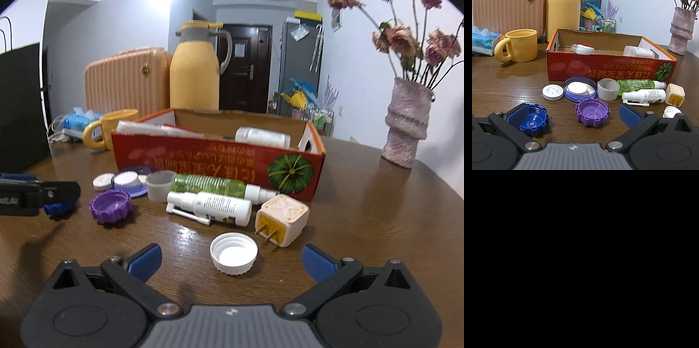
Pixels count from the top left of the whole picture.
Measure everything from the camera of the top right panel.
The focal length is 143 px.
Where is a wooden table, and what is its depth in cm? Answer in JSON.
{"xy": [489, 87], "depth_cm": 27.1}
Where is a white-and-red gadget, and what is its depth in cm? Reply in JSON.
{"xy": [581, 49], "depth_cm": 23.6}
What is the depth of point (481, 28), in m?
0.468
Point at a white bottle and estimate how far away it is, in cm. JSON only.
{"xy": [639, 51], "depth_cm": 34.6}
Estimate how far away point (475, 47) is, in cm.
38.6
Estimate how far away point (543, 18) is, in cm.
50.8
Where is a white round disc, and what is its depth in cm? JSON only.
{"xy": [552, 92], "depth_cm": 26.3}
